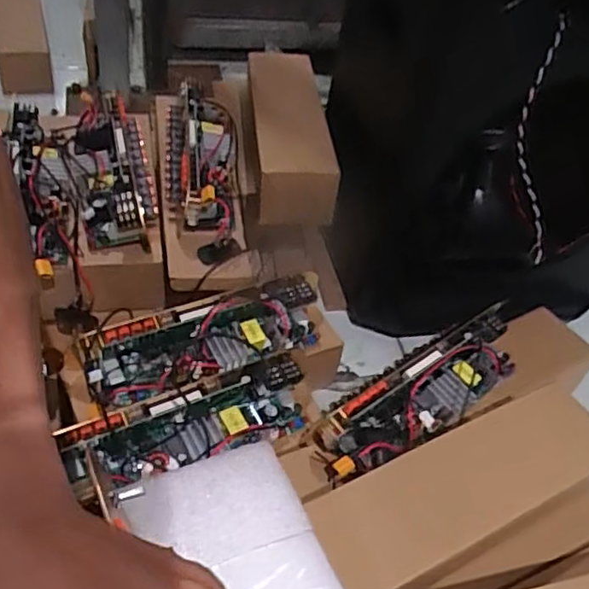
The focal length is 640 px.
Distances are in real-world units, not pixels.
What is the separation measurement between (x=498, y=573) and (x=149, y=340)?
396 millimetres

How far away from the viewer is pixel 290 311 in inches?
28.32

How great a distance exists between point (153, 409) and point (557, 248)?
1.794 ft

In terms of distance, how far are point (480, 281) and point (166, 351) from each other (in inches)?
16.90

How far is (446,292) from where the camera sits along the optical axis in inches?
33.89

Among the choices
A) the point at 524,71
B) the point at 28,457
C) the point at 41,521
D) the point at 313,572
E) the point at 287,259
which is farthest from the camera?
the point at 287,259

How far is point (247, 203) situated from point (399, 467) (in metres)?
0.40

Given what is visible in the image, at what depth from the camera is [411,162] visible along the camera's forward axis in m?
0.88

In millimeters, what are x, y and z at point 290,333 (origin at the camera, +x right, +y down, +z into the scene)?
(-5, 43, 705)

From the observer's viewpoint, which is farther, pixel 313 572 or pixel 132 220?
pixel 132 220

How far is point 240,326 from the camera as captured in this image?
2.273ft

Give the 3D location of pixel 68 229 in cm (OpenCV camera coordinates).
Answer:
(-24.8, -7.1, 69.9)

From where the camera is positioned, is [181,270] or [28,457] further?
[181,270]

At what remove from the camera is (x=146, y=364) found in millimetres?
654

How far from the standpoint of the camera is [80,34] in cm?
117.9

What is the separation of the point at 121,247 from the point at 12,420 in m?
0.53

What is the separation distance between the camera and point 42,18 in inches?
48.30

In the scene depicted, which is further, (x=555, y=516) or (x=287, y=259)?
(x=287, y=259)

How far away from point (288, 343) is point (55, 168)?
33.1 cm

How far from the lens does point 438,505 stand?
50.8 cm

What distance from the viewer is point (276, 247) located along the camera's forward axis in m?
0.86

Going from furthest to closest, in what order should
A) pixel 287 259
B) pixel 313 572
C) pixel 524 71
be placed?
pixel 287 259, pixel 524 71, pixel 313 572

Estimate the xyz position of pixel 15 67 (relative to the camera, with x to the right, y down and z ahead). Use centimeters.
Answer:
(-48.0, -38.8, 111.2)
